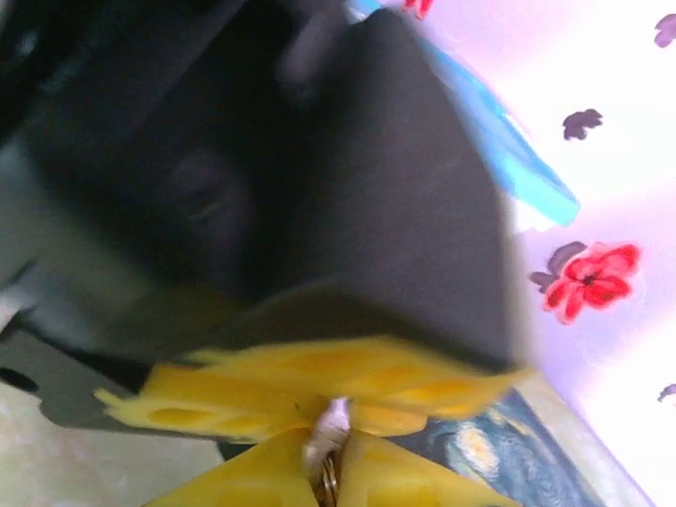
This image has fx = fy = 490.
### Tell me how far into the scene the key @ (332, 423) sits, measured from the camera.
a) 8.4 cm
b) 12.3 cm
a

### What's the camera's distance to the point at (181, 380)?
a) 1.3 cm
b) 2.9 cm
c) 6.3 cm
c

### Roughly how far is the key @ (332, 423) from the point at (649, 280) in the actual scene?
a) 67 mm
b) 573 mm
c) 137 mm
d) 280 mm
b

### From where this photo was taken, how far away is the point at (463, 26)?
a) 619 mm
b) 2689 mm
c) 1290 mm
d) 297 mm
a

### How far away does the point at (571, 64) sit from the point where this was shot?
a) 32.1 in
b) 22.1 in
b

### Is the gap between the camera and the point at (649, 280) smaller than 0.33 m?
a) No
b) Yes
a

